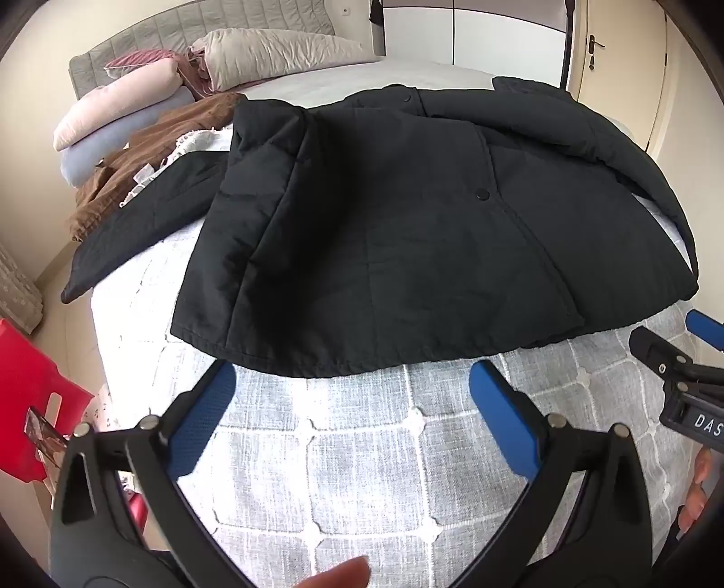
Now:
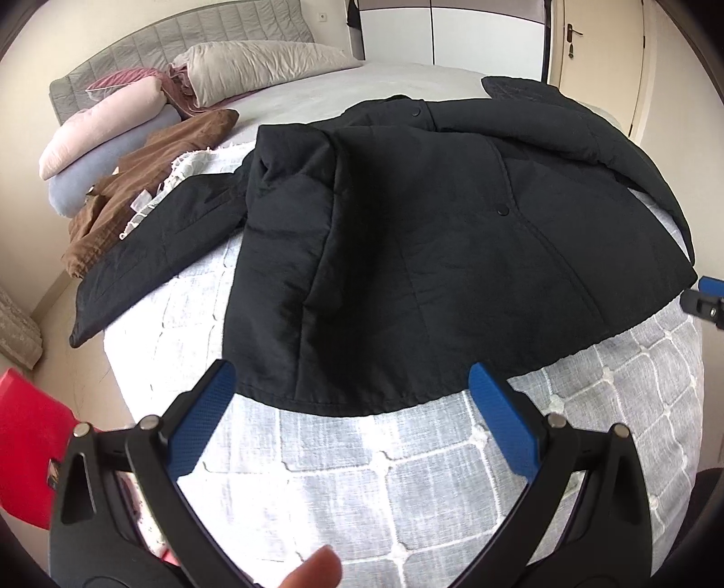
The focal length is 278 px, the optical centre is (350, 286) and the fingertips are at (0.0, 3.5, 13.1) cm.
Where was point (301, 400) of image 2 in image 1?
[230, 348]
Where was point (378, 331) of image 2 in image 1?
[323, 296]
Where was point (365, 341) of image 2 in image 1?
[308, 304]
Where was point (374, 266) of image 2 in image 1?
[332, 235]
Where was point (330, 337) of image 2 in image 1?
[271, 295]
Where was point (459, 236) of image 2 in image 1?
[428, 214]
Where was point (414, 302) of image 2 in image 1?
[365, 271]
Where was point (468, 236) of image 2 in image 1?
[437, 214]
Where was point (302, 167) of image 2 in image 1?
[270, 137]
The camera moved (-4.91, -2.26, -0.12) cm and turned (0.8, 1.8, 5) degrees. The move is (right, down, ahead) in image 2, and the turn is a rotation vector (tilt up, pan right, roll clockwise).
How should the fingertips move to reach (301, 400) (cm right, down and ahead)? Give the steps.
In image 1: (230, 348)
Lens distortion: too large to triangulate
Depth ≈ 16.5 cm
Right of the camera ≈ -3.1 cm
Down from the camera ≈ 7.2 cm
From the fingertips = (right, down, depth) - fingertips = (-3.1, 7.2, 16.5) - (0.0, 3.5, 13.1) = (-3.1, 3.7, 3.4) cm
Between the fingers? no
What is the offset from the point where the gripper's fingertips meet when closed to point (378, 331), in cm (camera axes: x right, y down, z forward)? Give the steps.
In image 1: (323, 296)
Lens distortion: small
With the camera's turn undone = (323, 296) rotated by (-0.8, -1.8, -5) degrees = (315, 303)
Parallax in x = 315 - 378 = -63 px
Pixels from centre = 315 - 350 = -35 px
Depth = (focal length * move right - pixels from centre * move ahead) / parallax = (278 * (-4.91) - (-35) * (-0.12)) / (-63) = (-1364.98 - 4.2) / (-63) = -1369.18 / (-63) = 21.7 cm
Right of the camera = (x - centre x) * depth / focal length = (378 - 350) * 21.7 / 278 = 2.2 cm
Down from the camera = (y - centre y) * depth / focal length = (331 - 286) * 21.7 / 278 = 3.5 cm
From the fingertips = (right, down, depth) - fingertips = (2.2, 3.5, 21.7) - (0.0, 3.5, 13.1) = (2.2, 0.0, 8.6) cm
Between the fingers? no
